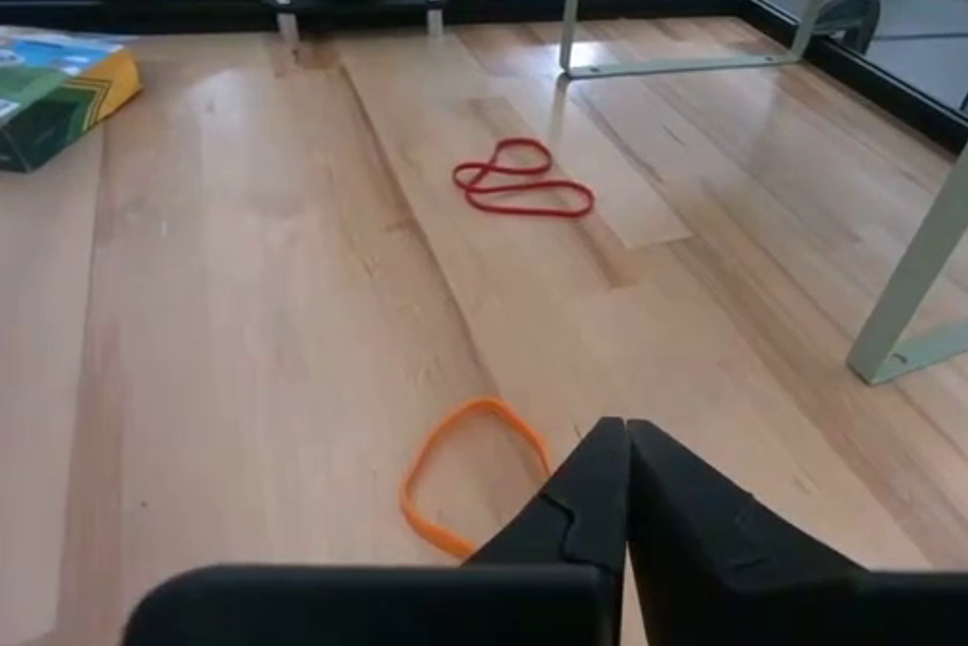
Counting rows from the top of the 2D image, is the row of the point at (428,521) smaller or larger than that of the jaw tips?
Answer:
larger
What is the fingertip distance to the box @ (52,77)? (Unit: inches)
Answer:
~14.7 in
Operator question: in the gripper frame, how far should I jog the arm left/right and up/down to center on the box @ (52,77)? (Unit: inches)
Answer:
left 10.9 in / up 2.8 in
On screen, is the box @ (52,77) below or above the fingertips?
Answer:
above
